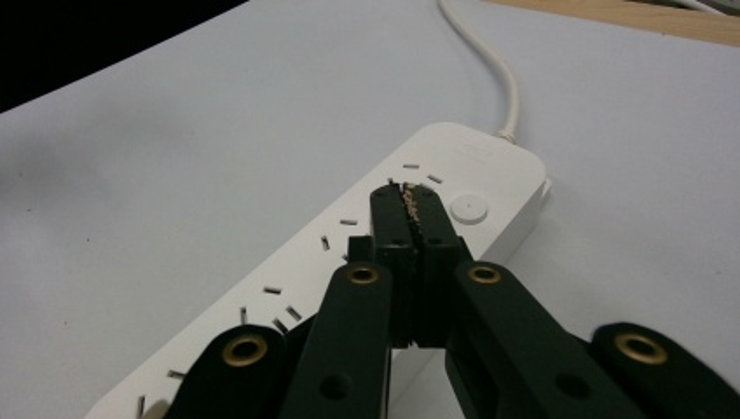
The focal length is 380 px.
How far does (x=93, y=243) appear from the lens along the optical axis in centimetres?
22.7

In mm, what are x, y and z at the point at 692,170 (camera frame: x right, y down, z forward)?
(171, -21, 200)

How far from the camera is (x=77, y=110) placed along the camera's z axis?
35.3 centimetres

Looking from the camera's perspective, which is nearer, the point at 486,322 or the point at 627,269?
the point at 486,322

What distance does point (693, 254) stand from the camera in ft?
0.545

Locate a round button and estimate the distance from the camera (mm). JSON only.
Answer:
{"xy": [468, 208], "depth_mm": 161}

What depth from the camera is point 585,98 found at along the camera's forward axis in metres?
0.257

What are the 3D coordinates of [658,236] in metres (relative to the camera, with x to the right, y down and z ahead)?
(0.135, 0.013, 0.175)

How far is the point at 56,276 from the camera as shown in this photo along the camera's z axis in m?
0.212

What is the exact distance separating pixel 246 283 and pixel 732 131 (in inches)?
10.77

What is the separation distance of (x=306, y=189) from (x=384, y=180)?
0.071 metres

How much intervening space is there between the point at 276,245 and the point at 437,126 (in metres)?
0.107

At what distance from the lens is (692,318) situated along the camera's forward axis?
147 millimetres

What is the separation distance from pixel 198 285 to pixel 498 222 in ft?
0.492

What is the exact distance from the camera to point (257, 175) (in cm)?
25.0

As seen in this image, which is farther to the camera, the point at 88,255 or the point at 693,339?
the point at 88,255

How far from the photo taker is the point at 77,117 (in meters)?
0.344

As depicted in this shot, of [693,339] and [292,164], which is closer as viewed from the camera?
[693,339]
